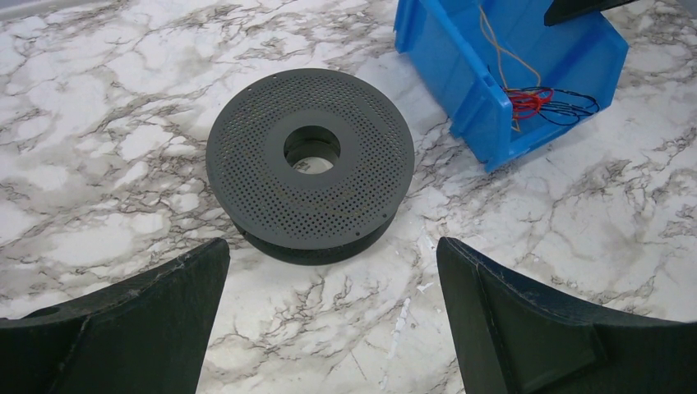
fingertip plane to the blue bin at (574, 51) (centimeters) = 29.3
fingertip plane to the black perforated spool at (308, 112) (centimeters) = 21.8
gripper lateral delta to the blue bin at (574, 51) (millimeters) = right by 256
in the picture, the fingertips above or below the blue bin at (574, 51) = below
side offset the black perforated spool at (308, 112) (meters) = left by 0.035
